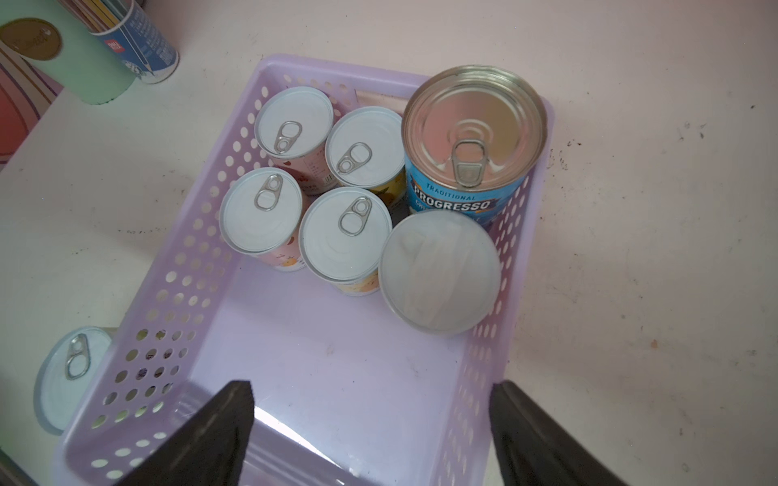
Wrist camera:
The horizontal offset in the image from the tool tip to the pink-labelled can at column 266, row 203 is 10 centimetres left.
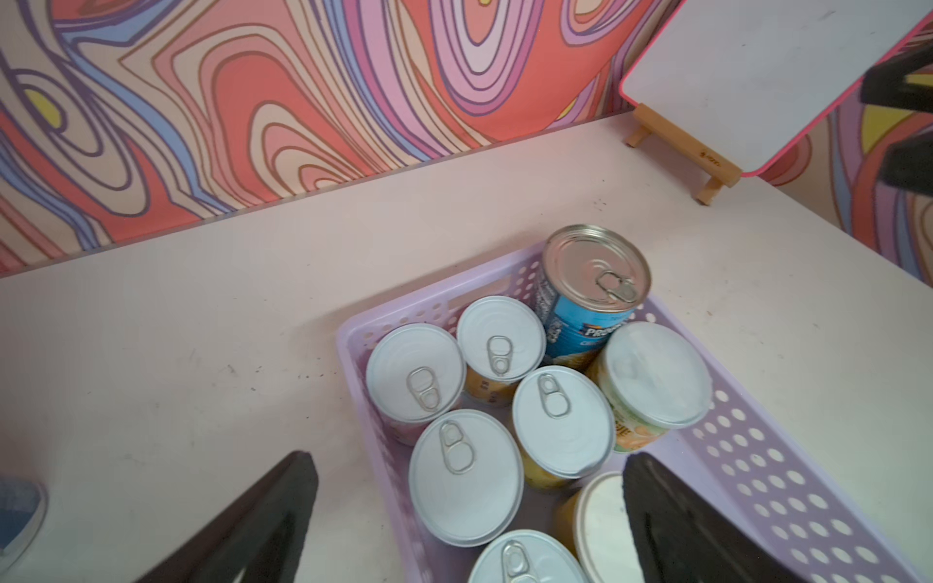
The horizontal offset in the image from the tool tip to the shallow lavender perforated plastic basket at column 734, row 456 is 21 centimetres right.
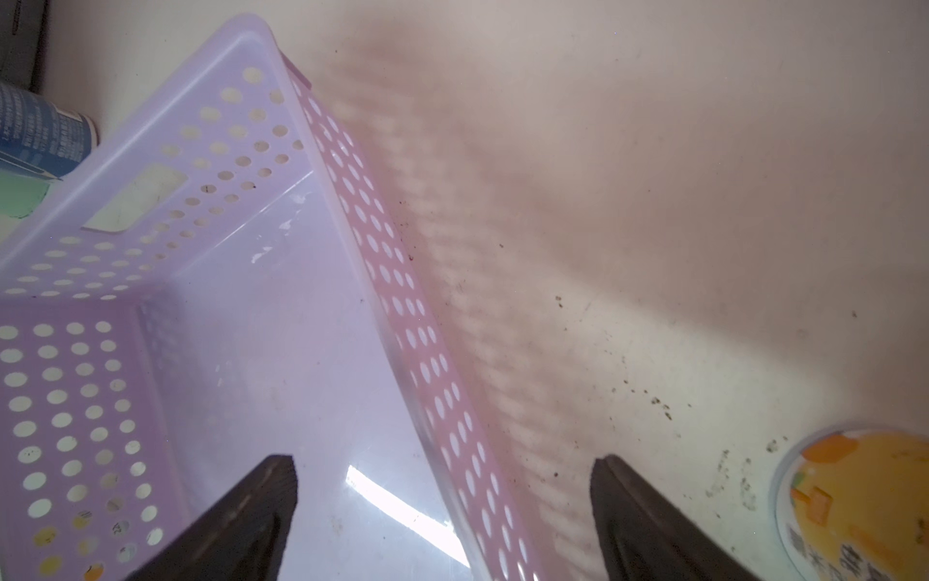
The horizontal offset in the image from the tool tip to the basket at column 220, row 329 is 17 centimetres left.
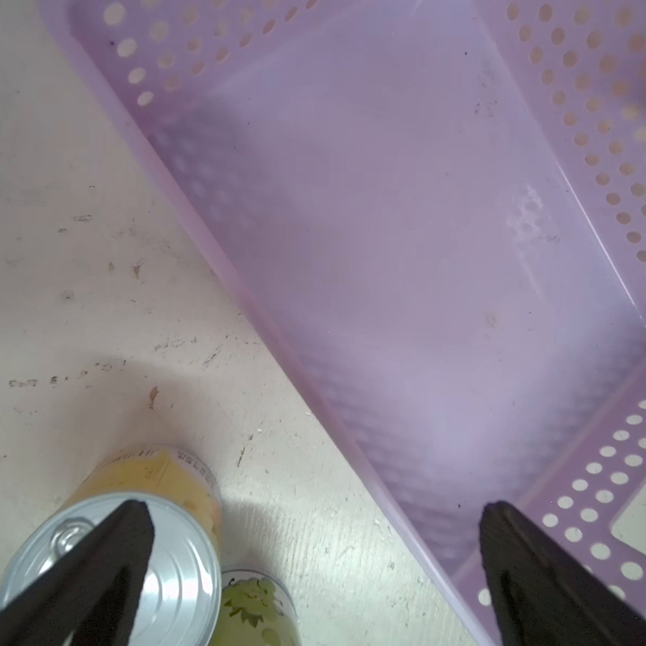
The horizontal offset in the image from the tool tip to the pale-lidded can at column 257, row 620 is 3 centimetres left.
